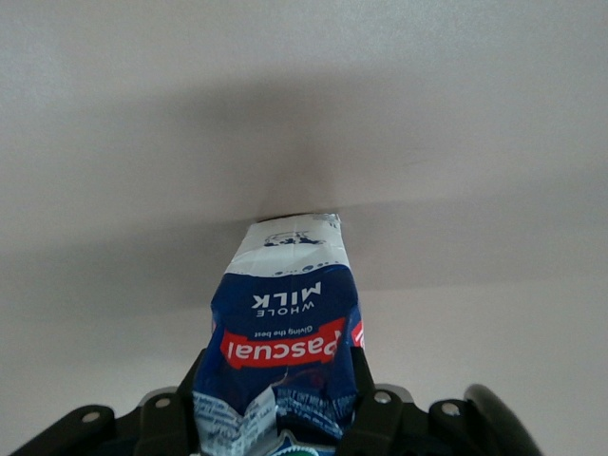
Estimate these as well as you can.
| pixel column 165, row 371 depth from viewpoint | 38.0 cm. |
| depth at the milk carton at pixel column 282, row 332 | 13.2 cm. |
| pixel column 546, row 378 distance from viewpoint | 35.3 cm. |
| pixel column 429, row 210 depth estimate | 28.7 cm. |
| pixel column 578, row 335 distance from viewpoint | 32.9 cm. |
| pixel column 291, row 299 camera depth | 15.2 cm. |
